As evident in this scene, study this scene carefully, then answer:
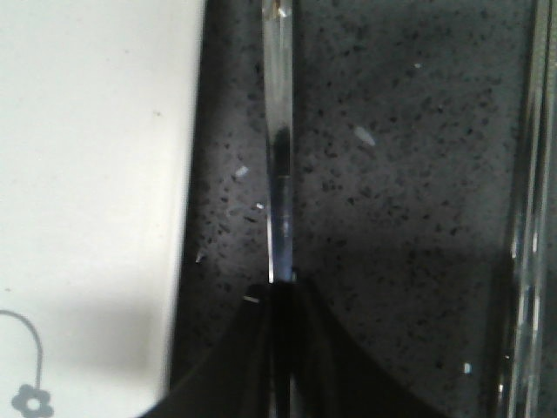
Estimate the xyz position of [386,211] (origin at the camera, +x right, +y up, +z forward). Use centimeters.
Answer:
(3.3, -0.4, 12.8)

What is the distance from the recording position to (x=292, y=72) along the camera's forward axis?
12.4 cm

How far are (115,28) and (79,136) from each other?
3.2 cm

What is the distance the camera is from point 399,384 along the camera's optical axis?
70mm

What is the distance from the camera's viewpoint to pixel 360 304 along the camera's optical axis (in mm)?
129

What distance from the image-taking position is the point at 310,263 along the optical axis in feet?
0.420

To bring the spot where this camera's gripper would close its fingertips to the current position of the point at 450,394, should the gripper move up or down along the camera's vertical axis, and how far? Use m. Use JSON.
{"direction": "down", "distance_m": 0.028}

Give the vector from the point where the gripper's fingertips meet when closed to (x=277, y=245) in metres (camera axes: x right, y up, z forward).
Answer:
(-0.003, 0.018, 0.010)

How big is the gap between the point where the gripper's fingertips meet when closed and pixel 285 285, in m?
0.012

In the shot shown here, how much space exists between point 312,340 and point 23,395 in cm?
9.6

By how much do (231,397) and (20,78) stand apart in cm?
10.6

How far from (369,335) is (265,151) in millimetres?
64

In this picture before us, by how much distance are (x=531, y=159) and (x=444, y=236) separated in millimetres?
34

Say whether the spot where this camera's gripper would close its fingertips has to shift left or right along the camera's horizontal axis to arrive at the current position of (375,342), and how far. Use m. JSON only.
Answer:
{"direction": "right", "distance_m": 0.027}

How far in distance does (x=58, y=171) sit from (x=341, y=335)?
90 millimetres

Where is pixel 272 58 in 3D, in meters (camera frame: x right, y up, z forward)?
(-0.001, 0.040, 0.123)

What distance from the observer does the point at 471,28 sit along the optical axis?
0.126 meters

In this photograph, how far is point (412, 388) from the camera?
13.1 centimetres

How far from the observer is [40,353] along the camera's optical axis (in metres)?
0.125

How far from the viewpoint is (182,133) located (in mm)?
118

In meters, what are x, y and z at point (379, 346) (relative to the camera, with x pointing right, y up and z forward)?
(0.031, -0.044, 0.130)

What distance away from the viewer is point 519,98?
12.8 cm
